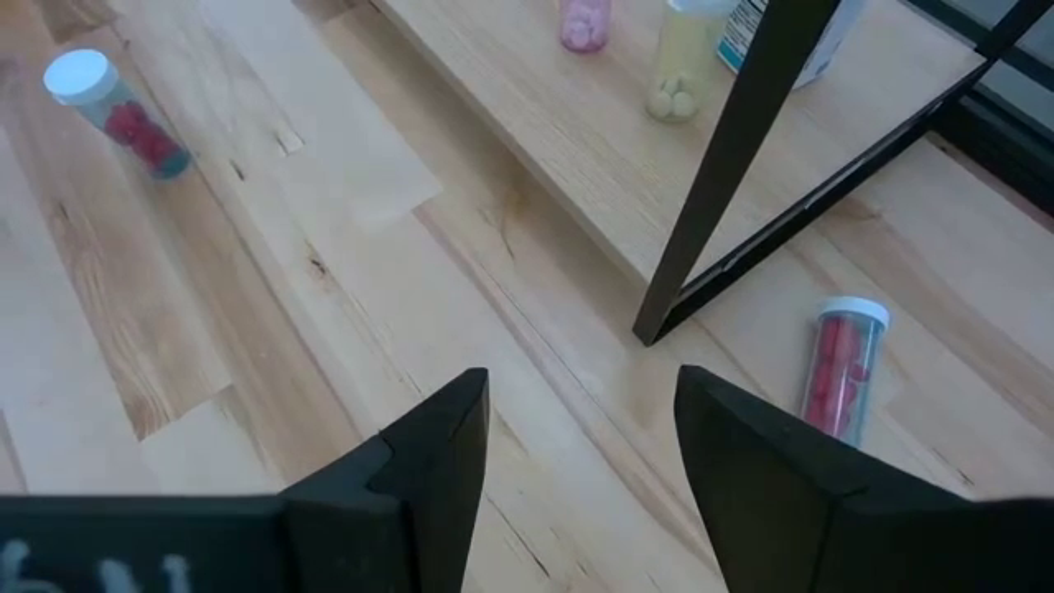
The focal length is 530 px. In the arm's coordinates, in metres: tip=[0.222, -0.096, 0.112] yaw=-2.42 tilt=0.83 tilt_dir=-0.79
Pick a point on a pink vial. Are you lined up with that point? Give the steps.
Pink vial: at (853, 318)
Where the gripper would land, going straight down: (577, 479)
Gap right in the image ≈ 0.117 m
Gap up in the image ≈ 0.060 m
Image right, in the arm's axes = (cos(yaw), sin(yaw)) = (cos(-2.42), sin(-2.42)) = (-0.751, -0.661)
Image up, in the arm's axes = (-sin(yaw), cos(yaw)) = (0.661, -0.751)
Move = gap right · image right + gap up · image up = 0.117 · (-0.751, -0.661) + 0.060 · (0.661, -0.751) = (-0.048, -0.122) m
Target = tip + move = (0.222, -0.096) + (-0.048, -0.122) = (0.174, -0.218) m
Distance to move = √((-0.048)² + (-0.122)²) = 0.131 m
Lined up (within 0.02 m)? 0.131 ≥ 0.02, so no
